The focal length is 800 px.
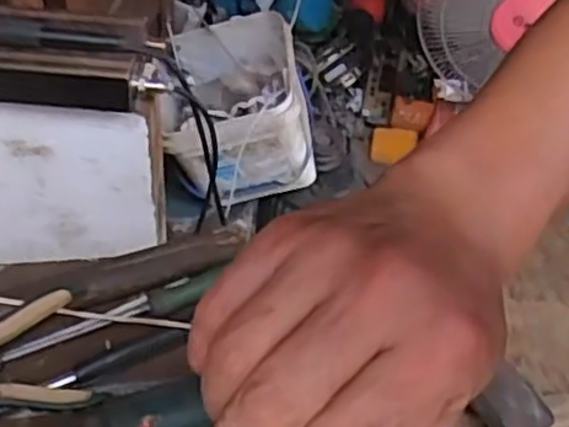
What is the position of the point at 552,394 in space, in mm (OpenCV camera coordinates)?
(500, 337, 1505)

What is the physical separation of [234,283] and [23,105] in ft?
1.474

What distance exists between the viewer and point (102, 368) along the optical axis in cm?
58.4

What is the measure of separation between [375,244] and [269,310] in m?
0.036

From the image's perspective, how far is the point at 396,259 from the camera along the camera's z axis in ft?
0.735

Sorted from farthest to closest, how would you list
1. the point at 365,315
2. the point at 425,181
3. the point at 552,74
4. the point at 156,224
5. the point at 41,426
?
the point at 156,224
the point at 41,426
the point at 552,74
the point at 425,181
the point at 365,315

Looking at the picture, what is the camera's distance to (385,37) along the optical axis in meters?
2.008

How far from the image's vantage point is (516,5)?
1495 millimetres

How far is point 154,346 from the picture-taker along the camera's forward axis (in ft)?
1.958

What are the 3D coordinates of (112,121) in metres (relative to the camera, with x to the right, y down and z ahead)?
(-0.140, -0.075, 0.645)

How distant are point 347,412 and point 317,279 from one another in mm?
37

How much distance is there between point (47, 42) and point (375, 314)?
0.460m

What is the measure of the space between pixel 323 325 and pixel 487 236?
76 millimetres

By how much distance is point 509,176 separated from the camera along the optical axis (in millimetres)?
293

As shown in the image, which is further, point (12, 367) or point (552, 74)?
point (12, 367)

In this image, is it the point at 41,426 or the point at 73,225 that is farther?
the point at 73,225

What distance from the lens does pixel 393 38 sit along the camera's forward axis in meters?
2.015

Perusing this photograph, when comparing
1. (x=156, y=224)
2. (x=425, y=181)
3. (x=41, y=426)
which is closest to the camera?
(x=425, y=181)

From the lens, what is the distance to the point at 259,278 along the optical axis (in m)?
0.240

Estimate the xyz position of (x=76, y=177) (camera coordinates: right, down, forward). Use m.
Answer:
(-0.180, -0.031, 0.690)

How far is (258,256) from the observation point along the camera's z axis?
24.6cm

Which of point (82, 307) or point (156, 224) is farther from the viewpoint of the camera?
point (156, 224)

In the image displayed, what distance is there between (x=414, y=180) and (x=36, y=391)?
0.377 metres
